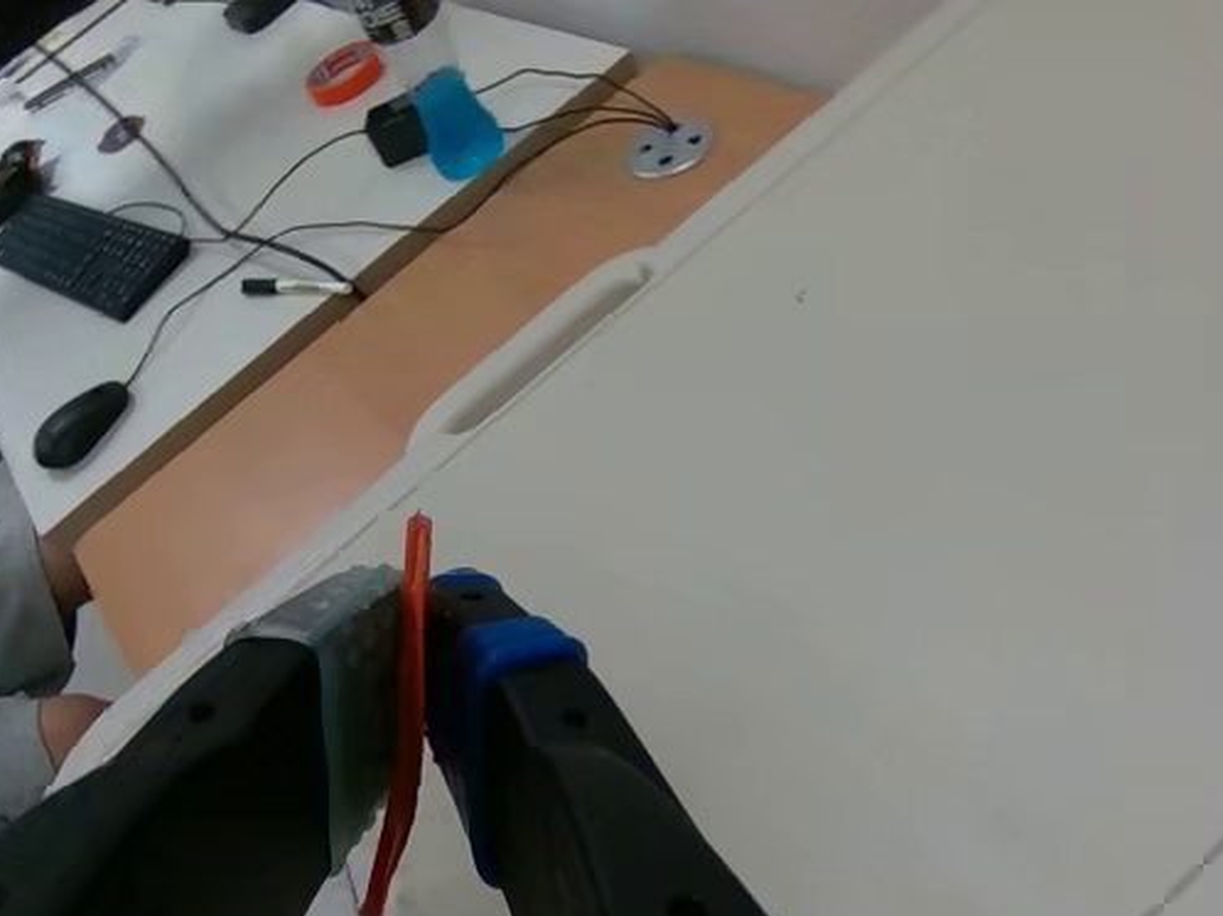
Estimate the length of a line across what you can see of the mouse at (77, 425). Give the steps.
Actual size ≈ 10.4 cm
Endpoints: (39, 464), (121, 383)
Size in the image = √((121 − 39)² + (464 − 383)²) = 115 px
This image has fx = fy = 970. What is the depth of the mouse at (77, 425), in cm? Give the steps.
Depth = focal length × actual size ÷ size in the image = 970 × 10.4 ÷ 115 = 87.7 cm
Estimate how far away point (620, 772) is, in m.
0.080
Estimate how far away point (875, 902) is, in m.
0.226
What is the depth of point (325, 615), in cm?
10.9
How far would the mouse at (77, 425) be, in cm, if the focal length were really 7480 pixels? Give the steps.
Depth = focal length × actual size ÷ size in the image = 7480 × 10.4 ÷ 115 = 676.5 cm
